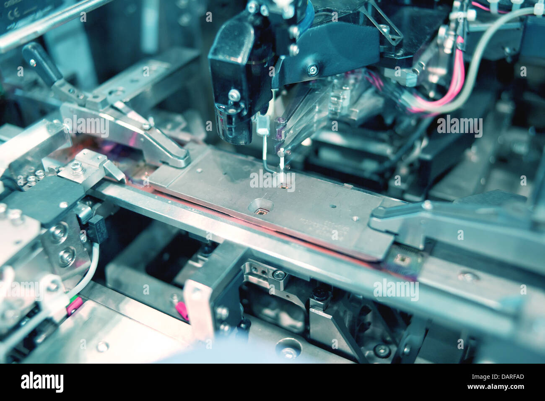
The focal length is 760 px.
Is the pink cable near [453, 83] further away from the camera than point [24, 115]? no
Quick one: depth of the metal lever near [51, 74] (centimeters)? 65.8 cm
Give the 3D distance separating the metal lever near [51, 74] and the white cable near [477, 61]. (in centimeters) 36.0 cm
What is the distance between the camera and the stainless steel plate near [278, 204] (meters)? 0.580 m
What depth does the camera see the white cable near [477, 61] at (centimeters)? 60.3 cm
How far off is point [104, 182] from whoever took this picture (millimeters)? 614 mm
